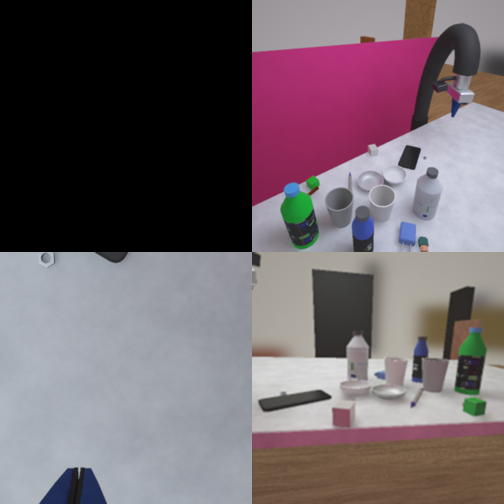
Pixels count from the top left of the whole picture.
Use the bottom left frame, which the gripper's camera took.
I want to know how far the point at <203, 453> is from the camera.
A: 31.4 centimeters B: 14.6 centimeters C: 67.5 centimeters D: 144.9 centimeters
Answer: A
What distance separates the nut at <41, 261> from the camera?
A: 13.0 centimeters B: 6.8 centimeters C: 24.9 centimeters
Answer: C
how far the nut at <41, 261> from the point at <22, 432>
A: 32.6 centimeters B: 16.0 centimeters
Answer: B
